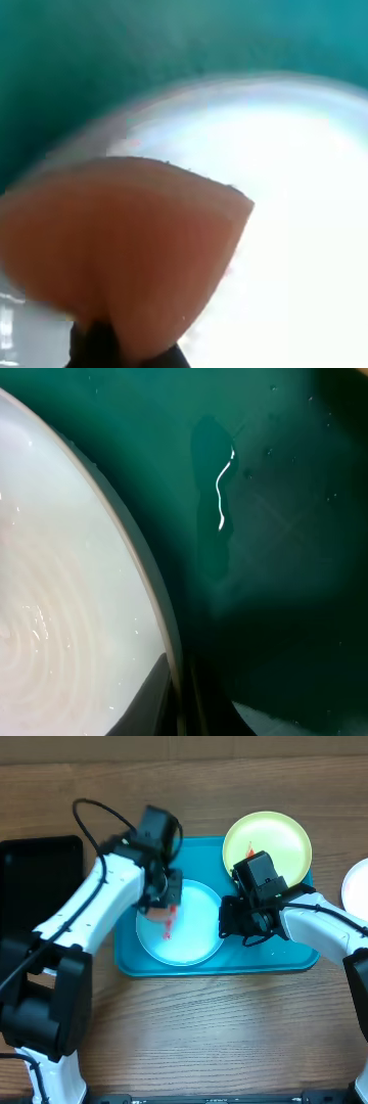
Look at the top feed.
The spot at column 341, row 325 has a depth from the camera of 7 inches.
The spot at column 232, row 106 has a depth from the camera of 6 inches.
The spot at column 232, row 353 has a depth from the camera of 6 inches.
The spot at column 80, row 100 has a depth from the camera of 5 inches.
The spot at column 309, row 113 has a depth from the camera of 6 inches.
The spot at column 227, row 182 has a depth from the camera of 6 inches.
